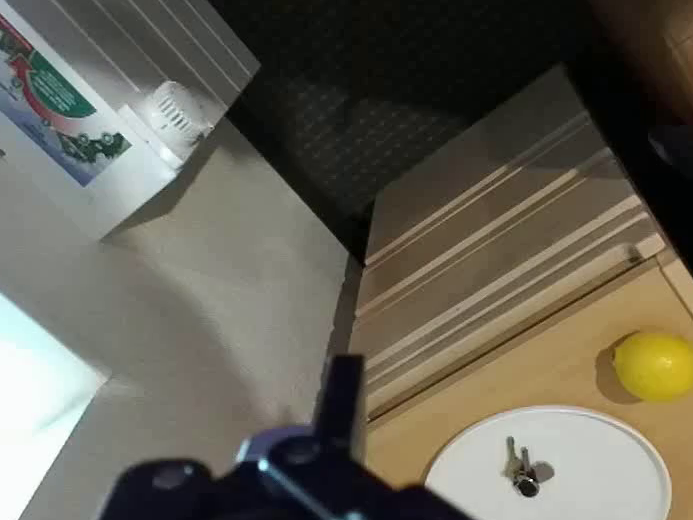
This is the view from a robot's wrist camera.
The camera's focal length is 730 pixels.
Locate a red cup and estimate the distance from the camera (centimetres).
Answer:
I can't see the red cup here.
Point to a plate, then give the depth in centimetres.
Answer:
607,474, 74.5 cm
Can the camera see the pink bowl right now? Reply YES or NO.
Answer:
NO
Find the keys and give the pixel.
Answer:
522,471
